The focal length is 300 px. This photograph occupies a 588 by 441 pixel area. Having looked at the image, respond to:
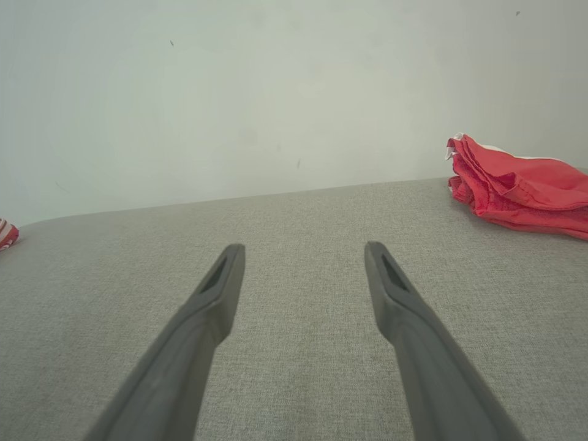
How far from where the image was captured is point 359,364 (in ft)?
0.592

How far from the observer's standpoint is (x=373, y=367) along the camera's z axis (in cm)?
17.7

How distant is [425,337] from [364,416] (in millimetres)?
120

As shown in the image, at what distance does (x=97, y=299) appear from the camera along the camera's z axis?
0.288 meters

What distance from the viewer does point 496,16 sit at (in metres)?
0.443

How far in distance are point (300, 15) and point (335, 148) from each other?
221 mm

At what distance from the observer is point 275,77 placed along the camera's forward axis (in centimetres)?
54.2

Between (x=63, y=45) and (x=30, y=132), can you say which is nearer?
(x=63, y=45)

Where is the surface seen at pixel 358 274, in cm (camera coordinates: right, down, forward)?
(5.6, 4.6, 24.9)

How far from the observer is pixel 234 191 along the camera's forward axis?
653 mm

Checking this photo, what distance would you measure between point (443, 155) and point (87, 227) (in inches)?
24.35

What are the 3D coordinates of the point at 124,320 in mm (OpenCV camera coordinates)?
(-146, 86, 257)

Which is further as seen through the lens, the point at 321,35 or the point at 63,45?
the point at 63,45

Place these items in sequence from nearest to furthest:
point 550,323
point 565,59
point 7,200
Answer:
point 550,323, point 565,59, point 7,200

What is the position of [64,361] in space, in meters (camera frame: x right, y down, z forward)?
(-0.182, 0.111, 0.232)

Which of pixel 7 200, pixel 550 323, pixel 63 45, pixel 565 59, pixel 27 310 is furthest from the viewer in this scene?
pixel 7 200

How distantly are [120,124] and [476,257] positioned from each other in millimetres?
678

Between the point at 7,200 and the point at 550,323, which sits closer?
the point at 550,323

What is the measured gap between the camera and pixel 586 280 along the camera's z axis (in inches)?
7.79

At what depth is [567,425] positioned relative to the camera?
126 mm

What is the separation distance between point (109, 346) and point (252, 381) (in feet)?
0.426

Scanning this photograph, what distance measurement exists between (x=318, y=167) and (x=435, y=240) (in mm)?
361

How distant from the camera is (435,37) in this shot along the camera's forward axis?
1.548ft
